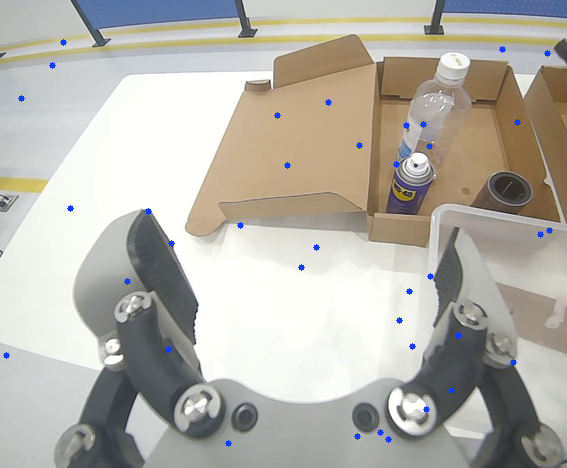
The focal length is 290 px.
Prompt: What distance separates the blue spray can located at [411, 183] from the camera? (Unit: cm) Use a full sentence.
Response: Looking through the camera, the blue spray can located at [411, 183] is about 30.8 cm away.

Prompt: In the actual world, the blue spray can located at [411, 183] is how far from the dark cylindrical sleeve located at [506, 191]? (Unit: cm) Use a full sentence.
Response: As the crow flies, the blue spray can located at [411, 183] to the dark cylindrical sleeve located at [506, 191] is 13.2 cm.

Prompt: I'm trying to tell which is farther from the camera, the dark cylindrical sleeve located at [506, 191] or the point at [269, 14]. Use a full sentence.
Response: In terms of distance to the camera, between the dark cylindrical sleeve located at [506, 191] and the point at [269, 14] the larger belongs to the point at [269, 14].

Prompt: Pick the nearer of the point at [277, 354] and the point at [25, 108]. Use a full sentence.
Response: The point at [277, 354] and the point at [25, 108] differ in depth, and the closer of them is the point at [277, 354].

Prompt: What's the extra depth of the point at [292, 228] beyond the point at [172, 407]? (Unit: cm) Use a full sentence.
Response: The depth offset of the point at [292, 228] relative to the point at [172, 407] is 34.9 cm.

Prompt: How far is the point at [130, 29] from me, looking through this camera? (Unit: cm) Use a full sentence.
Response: From the viewpoint of this photo, the point at [130, 29] is 247.6 cm away.

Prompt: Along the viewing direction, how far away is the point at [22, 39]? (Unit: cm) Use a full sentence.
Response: The scene depth at the point at [22, 39] is 276.8 cm.

